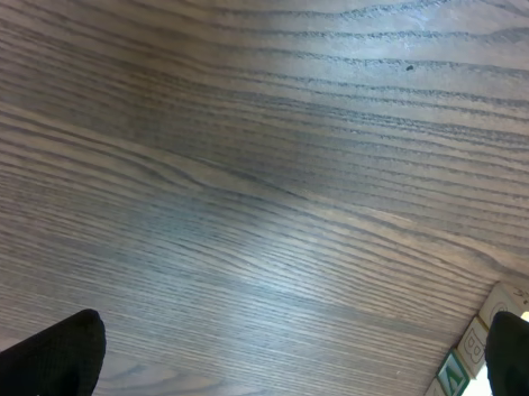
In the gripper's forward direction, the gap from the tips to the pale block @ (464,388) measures 3.6 inches.
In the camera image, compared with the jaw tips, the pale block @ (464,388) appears lower.
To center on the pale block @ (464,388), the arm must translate right.
